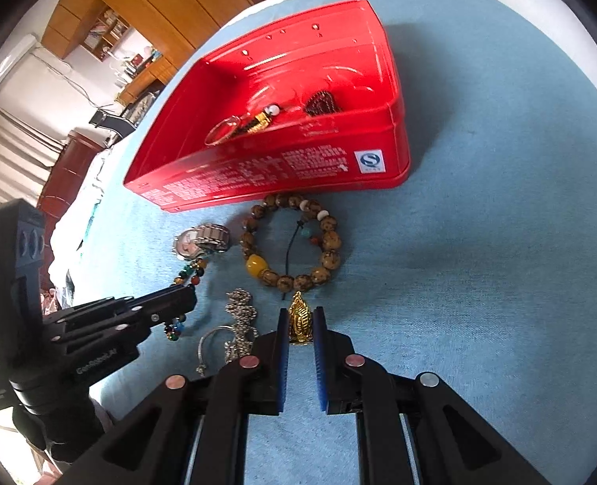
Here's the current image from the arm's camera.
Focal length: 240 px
Any idea how far point (455, 335) is from point (229, 245)?
Options: 10.2 inches | 16.8 inches | 6.2 inches | 3.8 inches
6.2 inches
So how far away from us is point (455, 335) in this picture?
Options: 11.5 inches | 2.2 inches | 6.6 inches | 3.8 inches
3.8 inches
Range to point (257, 301)?
Options: 5.9 inches | 2.8 inches
5.9 inches
